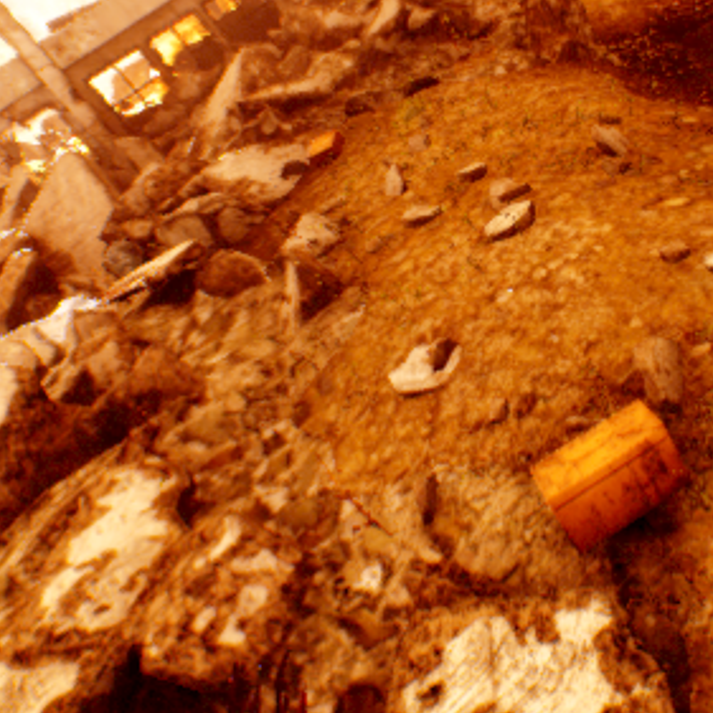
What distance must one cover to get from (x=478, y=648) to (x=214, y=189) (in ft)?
28.6

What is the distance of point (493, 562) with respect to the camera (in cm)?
481

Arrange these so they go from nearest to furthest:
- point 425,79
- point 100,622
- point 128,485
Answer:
point 100,622
point 128,485
point 425,79

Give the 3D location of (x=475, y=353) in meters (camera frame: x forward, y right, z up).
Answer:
(6.17, 0.92, 0.04)

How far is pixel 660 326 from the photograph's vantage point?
5.18 meters

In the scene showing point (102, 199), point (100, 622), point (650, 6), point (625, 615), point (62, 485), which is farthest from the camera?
point (102, 199)

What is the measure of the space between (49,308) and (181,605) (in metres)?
11.5

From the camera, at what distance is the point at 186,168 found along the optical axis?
1326 centimetres

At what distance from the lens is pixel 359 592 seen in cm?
547

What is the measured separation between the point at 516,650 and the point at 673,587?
856 millimetres

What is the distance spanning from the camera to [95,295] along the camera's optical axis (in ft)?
47.6

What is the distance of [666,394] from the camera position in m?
4.68

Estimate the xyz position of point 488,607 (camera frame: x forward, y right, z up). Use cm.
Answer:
(439, 71, -122)

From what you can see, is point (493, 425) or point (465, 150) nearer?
point (493, 425)

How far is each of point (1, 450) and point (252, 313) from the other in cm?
238

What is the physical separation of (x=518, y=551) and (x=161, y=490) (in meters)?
3.20

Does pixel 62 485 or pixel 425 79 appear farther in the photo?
pixel 425 79

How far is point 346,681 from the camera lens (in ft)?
16.9

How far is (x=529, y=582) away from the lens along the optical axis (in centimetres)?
456

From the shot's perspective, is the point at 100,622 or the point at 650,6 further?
the point at 650,6

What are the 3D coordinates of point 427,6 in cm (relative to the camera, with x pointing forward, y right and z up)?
(1296, 114, 589)

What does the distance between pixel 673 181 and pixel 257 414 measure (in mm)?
4025
